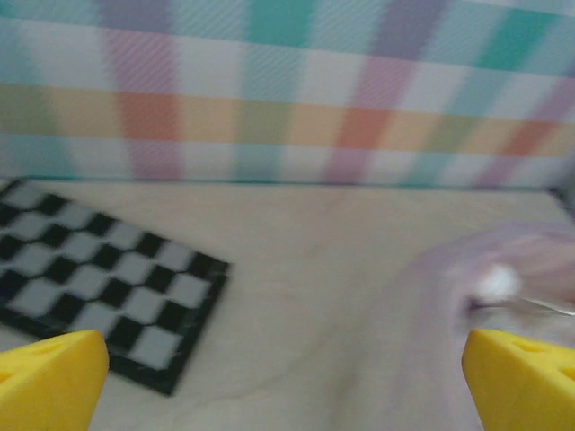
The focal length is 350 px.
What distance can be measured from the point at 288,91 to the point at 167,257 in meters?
0.302

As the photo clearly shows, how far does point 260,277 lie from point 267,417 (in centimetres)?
19.1

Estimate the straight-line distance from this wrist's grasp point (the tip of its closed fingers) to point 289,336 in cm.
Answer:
42.5

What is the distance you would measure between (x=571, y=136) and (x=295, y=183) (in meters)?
0.564

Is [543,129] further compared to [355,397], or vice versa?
[543,129]

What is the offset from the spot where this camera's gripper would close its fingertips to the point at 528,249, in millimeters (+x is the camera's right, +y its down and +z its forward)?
(191, -10, 178)

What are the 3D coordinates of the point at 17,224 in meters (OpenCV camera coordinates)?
(-0.364, 0.010, 0.479)

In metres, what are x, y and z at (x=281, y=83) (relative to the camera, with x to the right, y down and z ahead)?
(-0.001, -0.197, 0.521)

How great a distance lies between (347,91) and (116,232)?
40.4cm

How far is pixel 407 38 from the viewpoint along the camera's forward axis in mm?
492

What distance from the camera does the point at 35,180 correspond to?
58.4cm

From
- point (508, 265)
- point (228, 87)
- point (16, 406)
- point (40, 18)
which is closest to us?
point (16, 406)

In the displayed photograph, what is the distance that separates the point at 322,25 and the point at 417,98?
211 millimetres

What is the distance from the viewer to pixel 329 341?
0.502 m

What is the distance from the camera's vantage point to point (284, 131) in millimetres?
593

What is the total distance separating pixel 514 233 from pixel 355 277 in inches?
12.66

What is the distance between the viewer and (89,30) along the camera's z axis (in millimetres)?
428

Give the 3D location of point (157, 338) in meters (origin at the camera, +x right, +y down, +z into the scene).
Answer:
(-0.151, 0.148, 0.424)

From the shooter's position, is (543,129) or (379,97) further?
(543,129)

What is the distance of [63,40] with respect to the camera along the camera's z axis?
1.420 ft

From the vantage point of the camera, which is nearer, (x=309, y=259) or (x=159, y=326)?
(x=159, y=326)

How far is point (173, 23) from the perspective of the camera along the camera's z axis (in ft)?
1.428

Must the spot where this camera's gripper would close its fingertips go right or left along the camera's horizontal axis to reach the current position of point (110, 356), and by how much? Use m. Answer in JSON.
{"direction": "left", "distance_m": 0.199}

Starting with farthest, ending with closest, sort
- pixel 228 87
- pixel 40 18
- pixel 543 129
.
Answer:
pixel 543 129 > pixel 228 87 > pixel 40 18

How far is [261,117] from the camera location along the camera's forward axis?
56.3 cm

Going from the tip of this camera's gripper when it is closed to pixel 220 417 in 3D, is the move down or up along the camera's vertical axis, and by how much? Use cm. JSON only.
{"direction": "down", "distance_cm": 20.7}

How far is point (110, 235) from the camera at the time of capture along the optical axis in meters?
0.494
